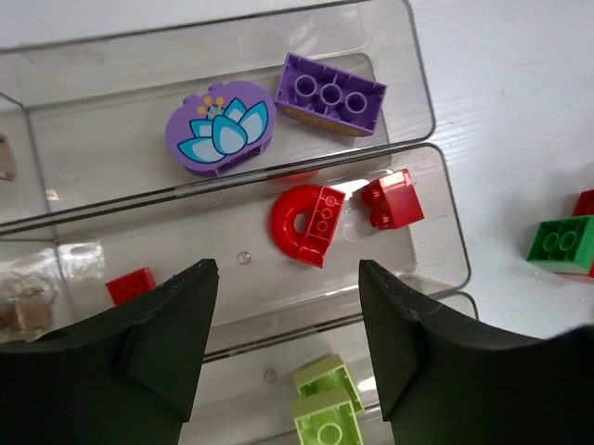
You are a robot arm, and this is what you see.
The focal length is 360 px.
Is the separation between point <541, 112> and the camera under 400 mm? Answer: Yep.
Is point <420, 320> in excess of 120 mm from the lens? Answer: Nope.
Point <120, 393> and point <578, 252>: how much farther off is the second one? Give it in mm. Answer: About 140 mm.
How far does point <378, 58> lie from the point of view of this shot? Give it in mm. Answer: About 246 mm.
